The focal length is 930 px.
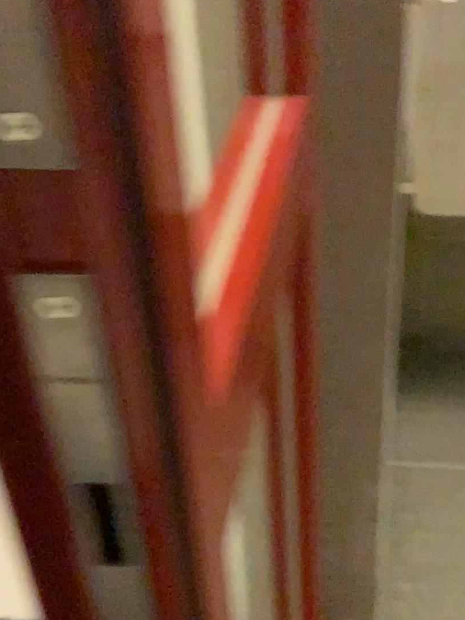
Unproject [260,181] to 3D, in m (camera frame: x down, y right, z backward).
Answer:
(-0.09, 0.02, -0.67)

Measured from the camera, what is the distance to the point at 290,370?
104 cm

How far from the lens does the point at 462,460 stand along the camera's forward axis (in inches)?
77.7

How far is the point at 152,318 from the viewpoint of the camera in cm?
34

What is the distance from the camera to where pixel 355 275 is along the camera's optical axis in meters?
1.04

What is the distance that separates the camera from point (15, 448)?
1.12 ft

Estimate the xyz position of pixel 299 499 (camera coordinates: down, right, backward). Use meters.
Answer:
(0.23, 0.08, -1.09)

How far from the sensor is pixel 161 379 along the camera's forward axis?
362 mm

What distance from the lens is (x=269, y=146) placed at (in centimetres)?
70

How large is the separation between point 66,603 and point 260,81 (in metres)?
0.47

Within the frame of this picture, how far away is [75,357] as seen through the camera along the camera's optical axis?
345 millimetres

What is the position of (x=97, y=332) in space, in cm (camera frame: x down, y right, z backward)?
(1, -5, -34)

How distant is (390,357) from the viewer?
2143 mm

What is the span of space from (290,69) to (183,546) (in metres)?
0.47
